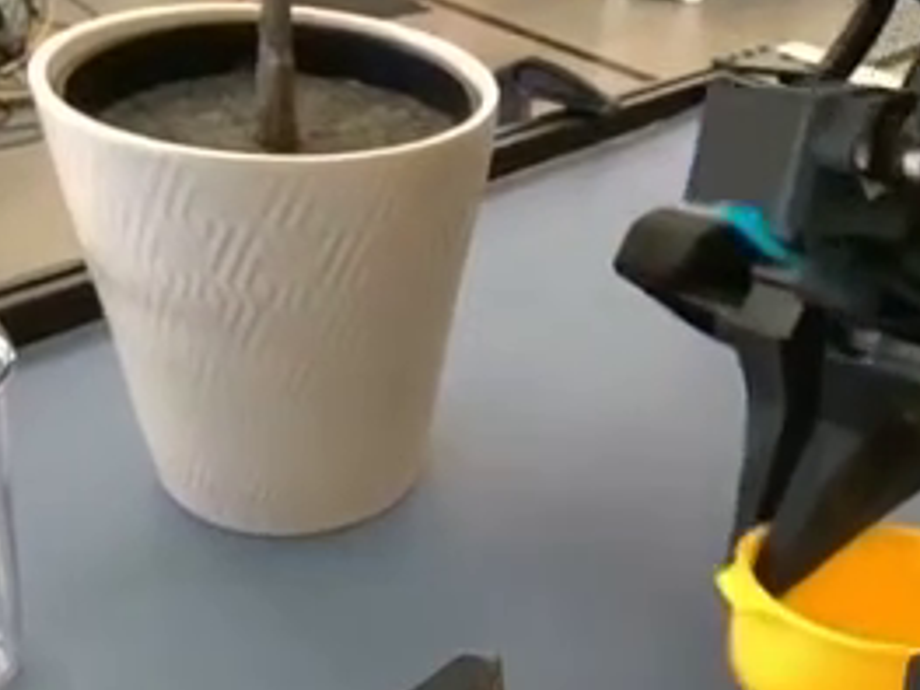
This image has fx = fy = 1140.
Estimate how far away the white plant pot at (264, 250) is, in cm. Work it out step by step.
Real span ≈ 10.5 cm
Opposite edges: (89, 267), (463, 267)
Span in pixels = 463 − 89 = 374 px
Distance = focal length × real span / span in pixels = 1140 × 10.5 / 374 = 32.0 cm
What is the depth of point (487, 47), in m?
3.341
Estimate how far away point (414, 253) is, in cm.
31.9
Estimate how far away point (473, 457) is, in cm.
42.2
